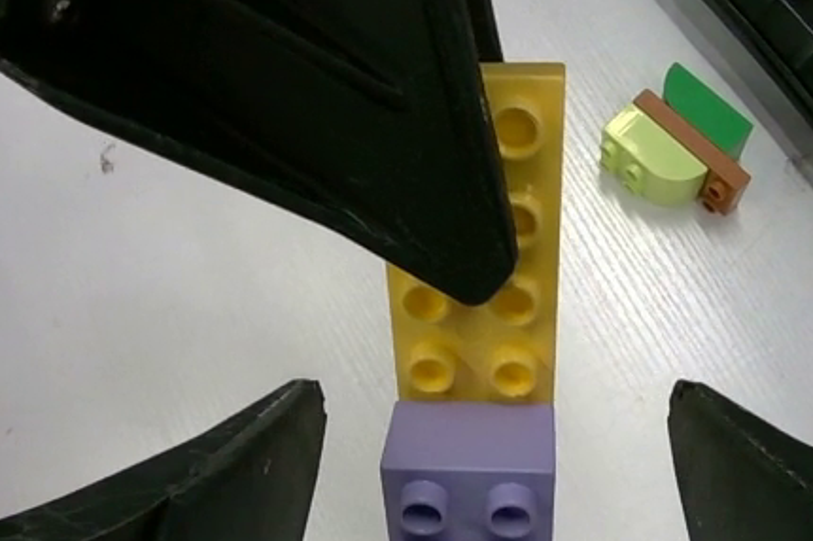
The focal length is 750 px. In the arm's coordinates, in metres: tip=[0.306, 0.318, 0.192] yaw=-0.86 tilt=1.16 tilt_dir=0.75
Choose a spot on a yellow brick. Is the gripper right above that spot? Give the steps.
Yellow brick: pixel (458, 352)
Spot straight below the gripper: (492, 396)
Offset right in the picture ≈ -0.005 m
Offset up in the picture ≈ 0.006 m
Picture right, in the arm's axes = (cos(yaw), sin(yaw)) = (cos(-0.86), sin(-0.86)) = (0.652, -0.758)
Picture up, in the arm's axes = (-sin(yaw), cos(yaw)) = (0.758, 0.652)
Move = offset right × picture right + offset up × picture up = -0.005 × (0.652, -0.758) + 0.006 × (0.758, 0.652) = (0.001, 0.008) m
New position = tip + move = (0.306, 0.318) + (0.001, 0.008) = (0.307, 0.326) m
Distance to move = √(0.001² + 0.008²) = 0.008 m
Lined up (within 0.02 m)? 0.008 < 0.02, so yes
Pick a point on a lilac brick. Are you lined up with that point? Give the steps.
Lilac brick: pixel (467, 466)
Spot straight below the gripper: (492, 396)
Offset right in the picture ≈ -0.003 m
Offset up in the picture ≈ -0.014 m
Picture right, in the arm's axes = (cos(yaw), sin(yaw)) = (cos(-0.86), sin(-0.86)) = (0.652, -0.758)
Picture up, in the arm's axes = (-sin(yaw), cos(yaw)) = (0.758, 0.652)
Move = offset right × picture right + offset up × picture up = -0.003 × (0.652, -0.758) + (-0.014) × (0.758, 0.652) = (-0.013, -0.007) m
New position = tip + move = (0.306, 0.318) + (-0.013, -0.007) = (0.293, 0.311) m
Distance to move = √((-0.013)² + (-0.007)²) = 0.015 m
Lined up (within 0.02 m)? 0.015 < 0.02, so yes
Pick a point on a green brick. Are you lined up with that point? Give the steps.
Green brick: pixel (685, 91)
Spot straight below the gripper: (492, 396)
Offset right in the picture ≈ 0.071 m
Offset up in the picture ≈ 0.162 m
Picture right, in the arm's axes = (cos(yaw), sin(yaw)) = (cos(-0.86), sin(-0.86)) = (0.652, -0.758)
Picture up, in the arm's axes = (-sin(yaw), cos(yaw)) = (0.758, 0.652)
Move = offset right × picture right + offset up × picture up = 0.071 × (0.652, -0.758) + 0.162 × (0.758, 0.652) = (0.169, 0.052) m
New position = tip + move = (0.306, 0.318) + (0.169, 0.052) = (0.475, 0.370) m
Distance to move = √(0.169² + 0.052²) = 0.177 m
Lined up (within 0.02 m)? 0.177 ≥ 0.02, so no
